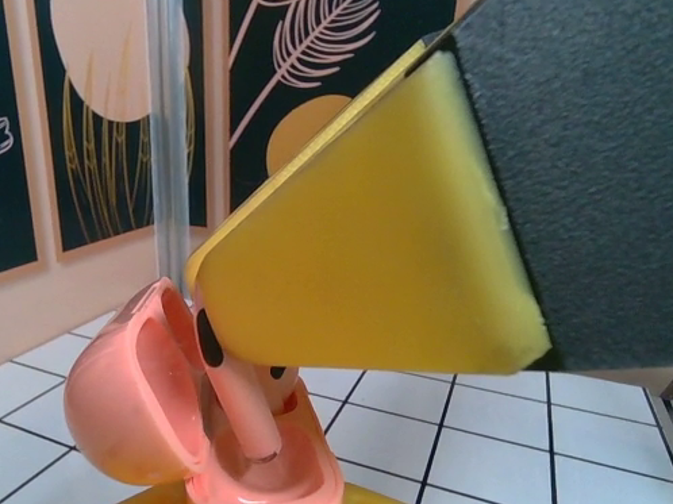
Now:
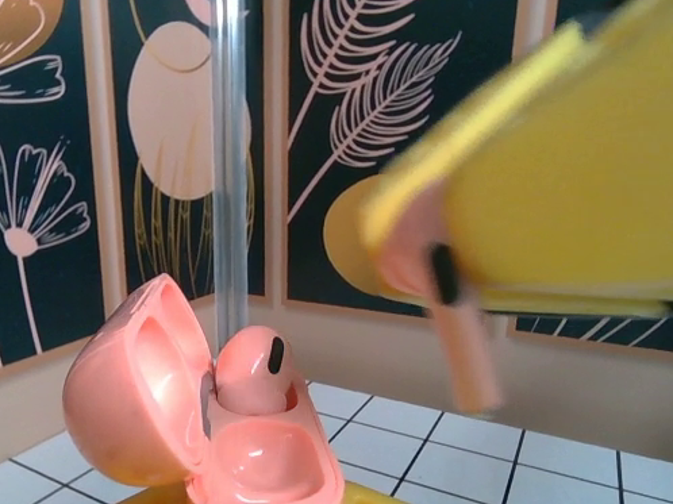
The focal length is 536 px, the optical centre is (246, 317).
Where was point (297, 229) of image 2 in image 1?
[240, 154]
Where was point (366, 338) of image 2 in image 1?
hidden
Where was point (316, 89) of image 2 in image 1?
[259, 1]
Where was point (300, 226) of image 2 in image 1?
[243, 151]
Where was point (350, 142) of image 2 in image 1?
[294, 60]
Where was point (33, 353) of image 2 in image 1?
out of view
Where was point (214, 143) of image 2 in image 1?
[149, 60]
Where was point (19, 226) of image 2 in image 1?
out of view
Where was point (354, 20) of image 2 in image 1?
out of view
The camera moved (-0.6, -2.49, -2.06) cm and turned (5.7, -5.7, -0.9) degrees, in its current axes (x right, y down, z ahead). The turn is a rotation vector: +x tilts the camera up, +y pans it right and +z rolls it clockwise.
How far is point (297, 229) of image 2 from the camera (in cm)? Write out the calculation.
Match in image 1: (240, 154)
Lens distortion: small
Corrected for the turn = (240, 154) rotated by (-5.7, 5.7, 0.9) degrees = (295, 211)
Disparity in y = 211 − 229 = -18 px
Pixels from centre = 211 − 317 = -106 px
Depth = (focal length × move down − pixels from centre × move ahead) / disparity = (536 × (-2.49) − (-106) × (-2.06)) / (-18) = (-1334.64 − 218.36) / (-18) = -1553 / (-18) = 86.3 cm
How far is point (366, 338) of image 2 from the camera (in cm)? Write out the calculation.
Match in image 1: hidden, so can't triangulate
Depth ≈ 83.7 cm
